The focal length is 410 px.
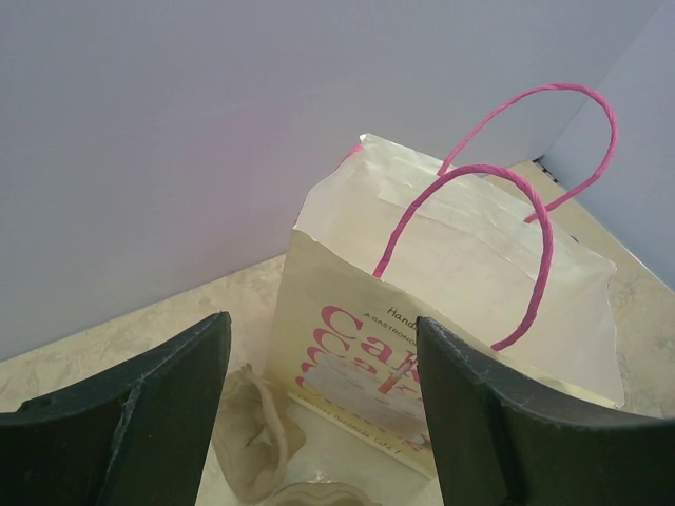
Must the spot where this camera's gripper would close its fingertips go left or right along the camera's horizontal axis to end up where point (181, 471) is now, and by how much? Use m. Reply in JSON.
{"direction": "left", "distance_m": 0.033}

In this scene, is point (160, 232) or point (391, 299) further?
point (160, 232)

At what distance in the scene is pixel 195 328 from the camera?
124 millimetres

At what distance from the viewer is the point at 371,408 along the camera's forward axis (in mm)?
355

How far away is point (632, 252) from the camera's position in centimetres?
75.0

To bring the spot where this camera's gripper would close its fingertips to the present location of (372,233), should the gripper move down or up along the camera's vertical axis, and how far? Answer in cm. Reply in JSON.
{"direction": "up", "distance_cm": 4.5}

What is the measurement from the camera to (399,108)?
0.463m

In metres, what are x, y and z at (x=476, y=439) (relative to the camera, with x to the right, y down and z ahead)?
(0.027, 0.038, 0.084)

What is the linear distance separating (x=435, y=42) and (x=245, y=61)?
206mm

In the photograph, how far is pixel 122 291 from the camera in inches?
17.18

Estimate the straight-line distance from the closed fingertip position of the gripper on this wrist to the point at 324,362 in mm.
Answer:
199

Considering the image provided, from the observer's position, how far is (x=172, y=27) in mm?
270

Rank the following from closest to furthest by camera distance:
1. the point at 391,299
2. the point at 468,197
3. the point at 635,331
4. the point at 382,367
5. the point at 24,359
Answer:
the point at 391,299 → the point at 382,367 → the point at 468,197 → the point at 24,359 → the point at 635,331

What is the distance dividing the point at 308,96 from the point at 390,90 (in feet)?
0.334

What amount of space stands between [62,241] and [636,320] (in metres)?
0.742

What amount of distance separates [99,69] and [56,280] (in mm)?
213

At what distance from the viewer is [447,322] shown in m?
0.230

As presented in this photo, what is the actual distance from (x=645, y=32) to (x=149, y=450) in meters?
0.839

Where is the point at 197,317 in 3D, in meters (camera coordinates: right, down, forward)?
(-0.172, 0.072, 0.481)

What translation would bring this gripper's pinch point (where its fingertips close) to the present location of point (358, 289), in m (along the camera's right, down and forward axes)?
(0.016, -0.005, 0.100)

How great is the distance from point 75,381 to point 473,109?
0.568 meters

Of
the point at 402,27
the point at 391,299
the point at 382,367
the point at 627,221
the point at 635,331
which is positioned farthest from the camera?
the point at 627,221

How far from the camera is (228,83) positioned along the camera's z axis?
324 mm

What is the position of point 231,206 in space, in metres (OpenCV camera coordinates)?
(-0.119, -0.053, 0.432)

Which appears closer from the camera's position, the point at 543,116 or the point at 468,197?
the point at 468,197

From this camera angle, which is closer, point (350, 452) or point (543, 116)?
point (350, 452)

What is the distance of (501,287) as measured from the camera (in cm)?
35.4
